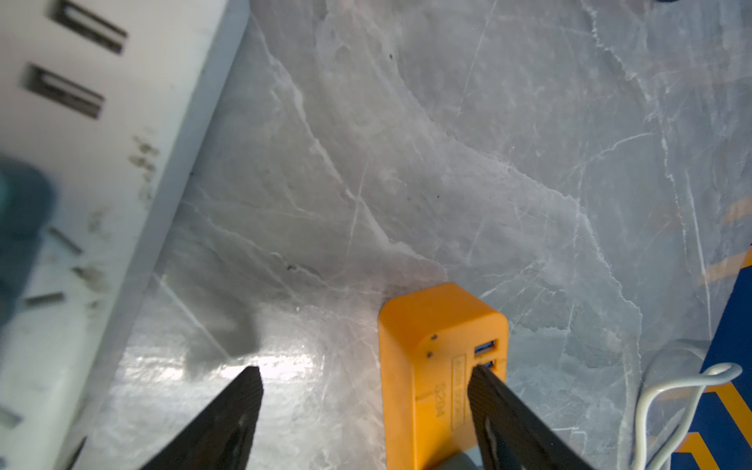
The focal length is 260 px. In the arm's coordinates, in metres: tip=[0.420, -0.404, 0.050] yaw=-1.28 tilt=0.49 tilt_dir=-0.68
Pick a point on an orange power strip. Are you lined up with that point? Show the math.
Orange power strip: pixel (410, 366)
Where the gripper would land: (343, 337)
Gap right in the picture ≈ 0.015 m
Gap up in the picture ≈ 0.002 m
Picture right, in the arm's axes = (cos(yaw), sin(yaw)) = (cos(-1.28), sin(-1.28)) = (0.287, -0.958)
Picture up, in the arm's axes = (-sin(yaw), cos(yaw)) = (0.958, 0.287)
Move = gap right × picture right + gap up × picture up = 0.015 × (0.287, -0.958) + 0.002 × (0.958, 0.287) = (0.006, -0.014) m
Target = tip + move = (0.420, -0.404) + (0.006, -0.014) = (0.426, -0.418) m
Length of the move = √(0.006² + (-0.014)²) = 0.015 m
Lined up (within 0.02 m)? 0.015 < 0.02, so yes
